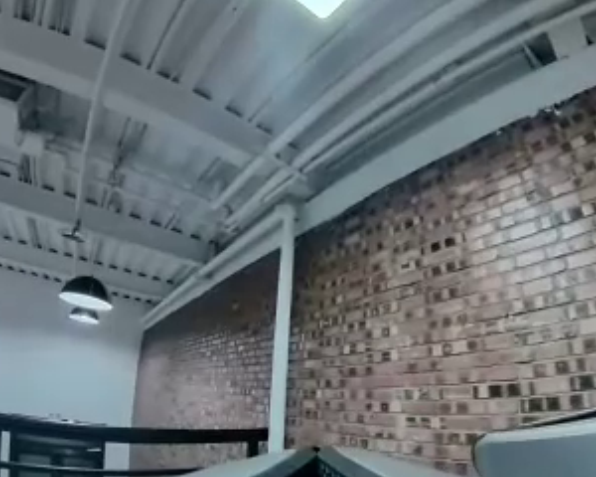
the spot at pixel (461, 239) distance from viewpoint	1248 mm
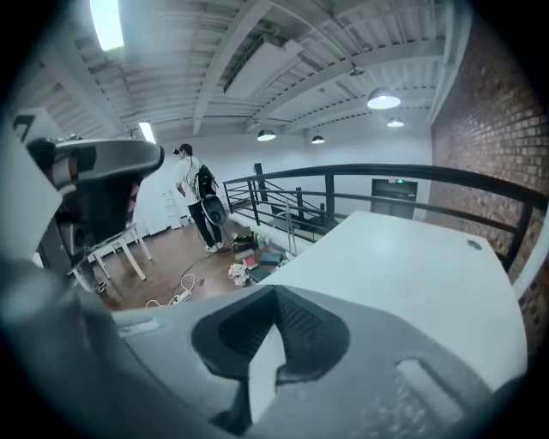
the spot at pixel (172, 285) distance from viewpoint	1406 mm
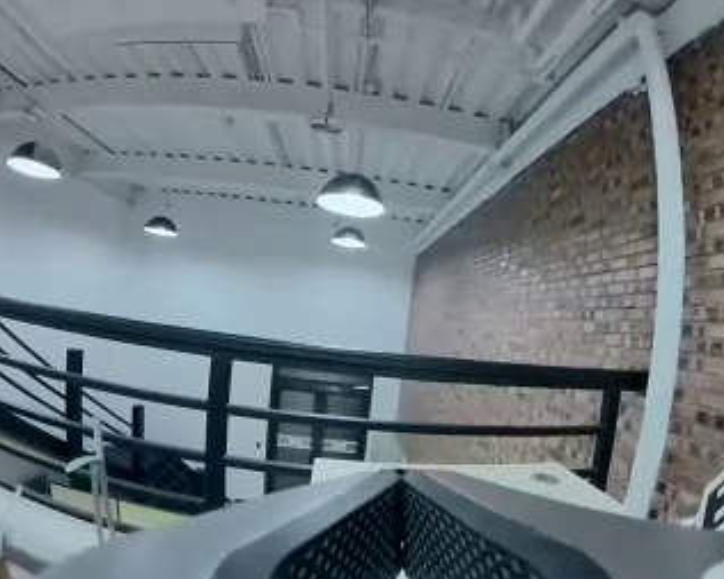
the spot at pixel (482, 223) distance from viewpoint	3234 mm
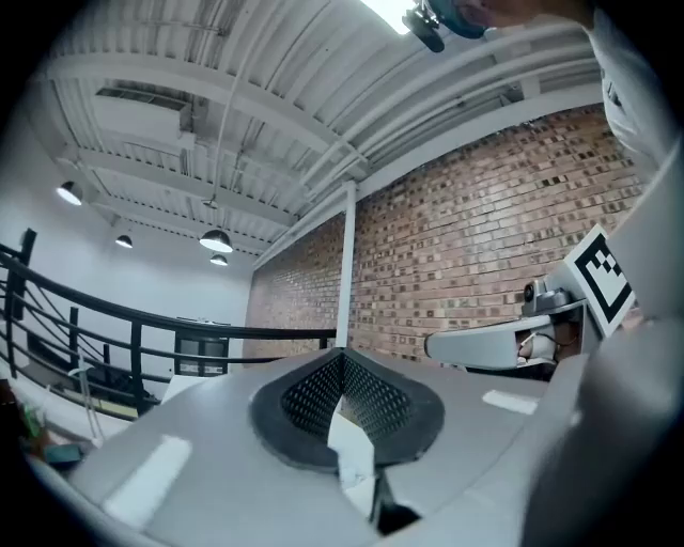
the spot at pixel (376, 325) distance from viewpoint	1216 mm
